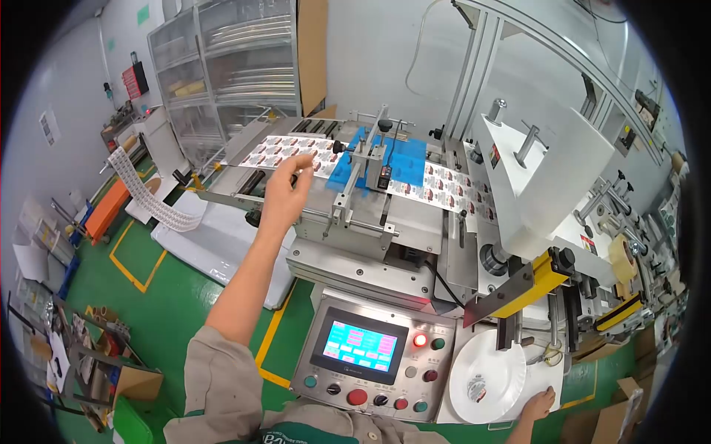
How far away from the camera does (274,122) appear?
794 mm

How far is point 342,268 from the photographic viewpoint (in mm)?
497

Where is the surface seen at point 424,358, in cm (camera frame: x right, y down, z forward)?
(18.7, 31.0, 46.4)

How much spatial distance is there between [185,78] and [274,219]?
1998 millimetres

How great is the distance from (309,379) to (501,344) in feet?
1.397

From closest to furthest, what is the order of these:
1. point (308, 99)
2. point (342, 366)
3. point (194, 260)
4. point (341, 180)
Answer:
point (342, 366)
point (341, 180)
point (308, 99)
point (194, 260)

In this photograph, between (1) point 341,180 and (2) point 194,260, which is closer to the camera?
(1) point 341,180

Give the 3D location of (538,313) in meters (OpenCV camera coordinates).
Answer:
(0.522, 0.228, 0.426)

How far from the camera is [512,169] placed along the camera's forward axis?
1.270ft

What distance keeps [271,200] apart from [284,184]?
0.100 ft

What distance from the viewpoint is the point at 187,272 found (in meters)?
1.456

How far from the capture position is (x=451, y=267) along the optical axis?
41.9 cm

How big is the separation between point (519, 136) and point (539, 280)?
0.582 m

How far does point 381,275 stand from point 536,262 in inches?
12.85

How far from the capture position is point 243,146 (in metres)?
0.659

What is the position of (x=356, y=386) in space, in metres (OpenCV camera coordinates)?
(0.021, 0.352, 0.428)

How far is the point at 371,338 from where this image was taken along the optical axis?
0.485 meters

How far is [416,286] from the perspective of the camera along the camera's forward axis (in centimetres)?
48.3

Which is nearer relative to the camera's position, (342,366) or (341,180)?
(342,366)

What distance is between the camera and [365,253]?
1.673 feet

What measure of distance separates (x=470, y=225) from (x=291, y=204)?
0.404 meters

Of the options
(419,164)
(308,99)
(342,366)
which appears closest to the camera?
(342,366)
